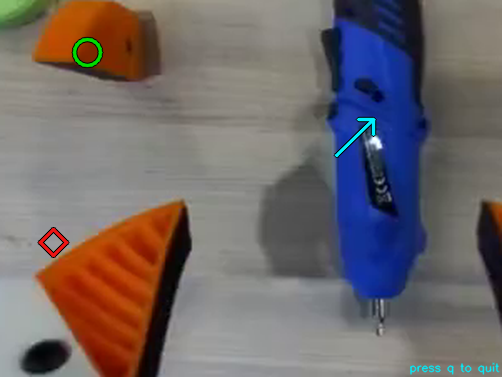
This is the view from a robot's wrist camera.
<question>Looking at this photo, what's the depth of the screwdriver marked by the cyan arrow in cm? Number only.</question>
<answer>31.5</answer>
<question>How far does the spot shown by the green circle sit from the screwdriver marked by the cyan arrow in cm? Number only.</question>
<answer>14.4</answer>
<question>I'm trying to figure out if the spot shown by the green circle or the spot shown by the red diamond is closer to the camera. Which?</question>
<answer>spot shown by the green circle</answer>
